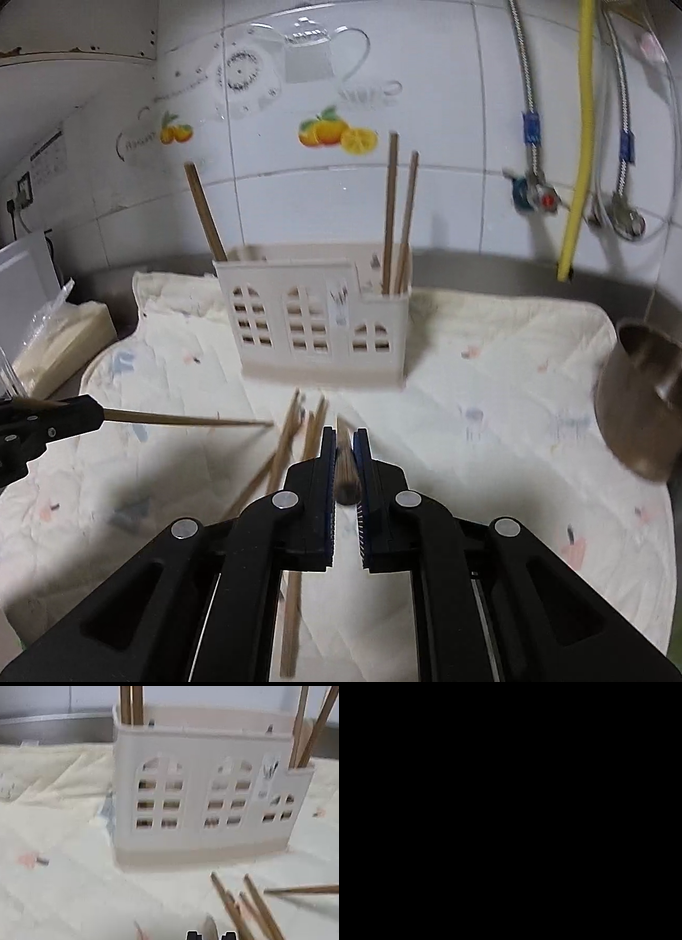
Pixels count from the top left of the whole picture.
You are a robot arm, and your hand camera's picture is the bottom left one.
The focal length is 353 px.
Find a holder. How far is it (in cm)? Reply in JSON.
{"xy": [209, 793], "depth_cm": 29.7}
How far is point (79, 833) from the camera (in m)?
0.356
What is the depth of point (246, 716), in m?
0.326
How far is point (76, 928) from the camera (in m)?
0.267
